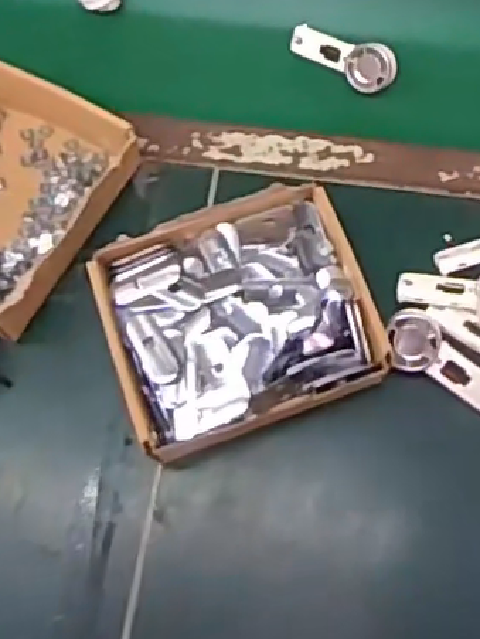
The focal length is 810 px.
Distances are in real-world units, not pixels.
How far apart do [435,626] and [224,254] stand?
0.891 feet

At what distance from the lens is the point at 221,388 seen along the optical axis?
1.773 feet

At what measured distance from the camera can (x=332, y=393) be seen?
53.0cm

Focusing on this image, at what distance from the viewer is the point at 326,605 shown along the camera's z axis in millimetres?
531

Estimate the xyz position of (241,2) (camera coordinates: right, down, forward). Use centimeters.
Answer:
(-0.1, -29.7, 73.0)

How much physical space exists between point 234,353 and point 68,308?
0.141m

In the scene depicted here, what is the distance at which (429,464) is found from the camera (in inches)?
21.75

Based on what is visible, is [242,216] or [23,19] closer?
[242,216]

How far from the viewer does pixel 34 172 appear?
638 millimetres

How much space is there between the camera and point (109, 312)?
0.557 meters

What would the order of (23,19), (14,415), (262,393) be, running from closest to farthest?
(262,393)
(14,415)
(23,19)

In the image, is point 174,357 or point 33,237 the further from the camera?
point 33,237

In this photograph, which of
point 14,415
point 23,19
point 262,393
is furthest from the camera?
point 23,19

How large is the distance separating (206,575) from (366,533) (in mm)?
102

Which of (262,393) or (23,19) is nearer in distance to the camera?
(262,393)

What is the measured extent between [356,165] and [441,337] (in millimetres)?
159

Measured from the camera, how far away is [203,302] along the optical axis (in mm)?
561

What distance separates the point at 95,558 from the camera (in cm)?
55.6

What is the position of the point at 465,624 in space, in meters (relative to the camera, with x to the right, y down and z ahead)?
(0.141, 0.185, 0.529)

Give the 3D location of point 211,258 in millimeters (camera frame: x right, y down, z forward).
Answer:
(-19, -44, 576)

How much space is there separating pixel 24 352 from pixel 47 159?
0.493 feet

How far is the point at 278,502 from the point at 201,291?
14.5 centimetres

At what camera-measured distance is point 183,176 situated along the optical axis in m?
0.642
